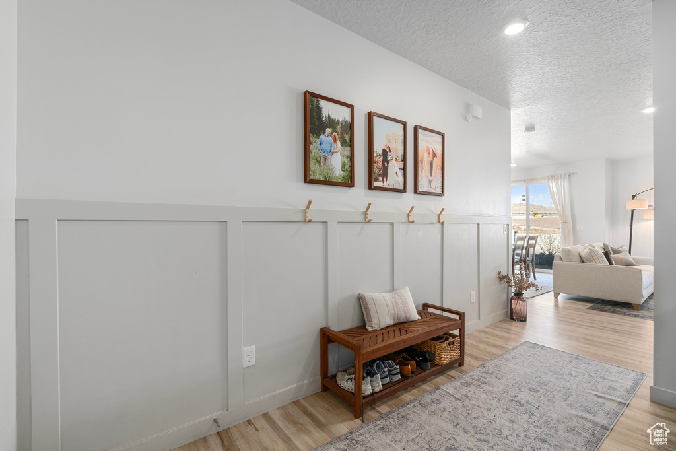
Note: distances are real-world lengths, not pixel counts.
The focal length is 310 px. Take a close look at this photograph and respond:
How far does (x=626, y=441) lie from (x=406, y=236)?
170 centimetres

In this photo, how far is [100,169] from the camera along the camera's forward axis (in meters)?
1.40

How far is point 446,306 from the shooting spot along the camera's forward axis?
292 cm

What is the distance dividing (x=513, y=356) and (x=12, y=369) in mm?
3084

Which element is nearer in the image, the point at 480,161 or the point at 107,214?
the point at 107,214

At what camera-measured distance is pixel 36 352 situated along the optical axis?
125cm

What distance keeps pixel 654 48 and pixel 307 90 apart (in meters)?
2.20

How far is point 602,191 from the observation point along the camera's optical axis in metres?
6.61

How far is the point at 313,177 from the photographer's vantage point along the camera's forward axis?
2043mm

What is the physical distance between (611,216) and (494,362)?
6.63 metres

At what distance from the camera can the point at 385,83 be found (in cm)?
247

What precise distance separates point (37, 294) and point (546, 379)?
2.99 meters

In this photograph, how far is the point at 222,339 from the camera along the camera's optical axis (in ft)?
5.62

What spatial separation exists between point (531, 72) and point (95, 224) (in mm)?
3455

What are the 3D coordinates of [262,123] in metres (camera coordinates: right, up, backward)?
(-0.45, 0.61, -1.85)

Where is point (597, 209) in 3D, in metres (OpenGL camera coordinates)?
(5.60, 0.34, -6.71)

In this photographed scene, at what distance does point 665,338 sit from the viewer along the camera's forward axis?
193cm

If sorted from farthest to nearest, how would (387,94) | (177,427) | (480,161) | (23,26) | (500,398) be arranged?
(480,161) → (387,94) → (500,398) → (177,427) → (23,26)

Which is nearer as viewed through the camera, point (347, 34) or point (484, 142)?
point (347, 34)

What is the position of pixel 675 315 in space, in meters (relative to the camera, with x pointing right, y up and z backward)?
(2.05, -0.55, -1.89)

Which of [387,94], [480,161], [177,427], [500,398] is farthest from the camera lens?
[480,161]

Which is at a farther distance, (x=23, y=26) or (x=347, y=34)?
(x=347, y=34)

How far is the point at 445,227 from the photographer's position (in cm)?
292
